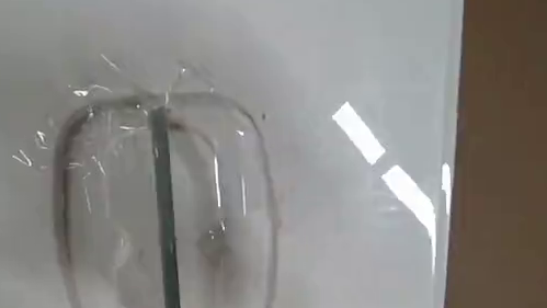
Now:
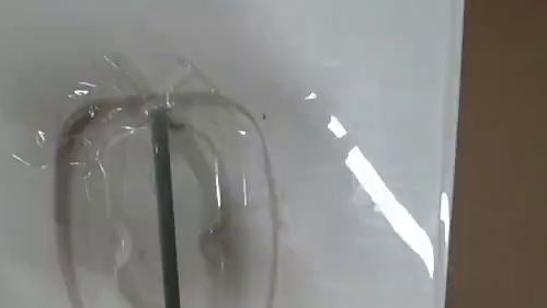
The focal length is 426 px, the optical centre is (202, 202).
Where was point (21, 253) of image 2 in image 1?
out of view
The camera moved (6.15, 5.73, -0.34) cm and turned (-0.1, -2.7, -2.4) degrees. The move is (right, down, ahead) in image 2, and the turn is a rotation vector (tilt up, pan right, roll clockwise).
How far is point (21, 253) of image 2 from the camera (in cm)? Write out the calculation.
In image 1: out of view, so can't triangulate
Depth ≈ 17.0 cm
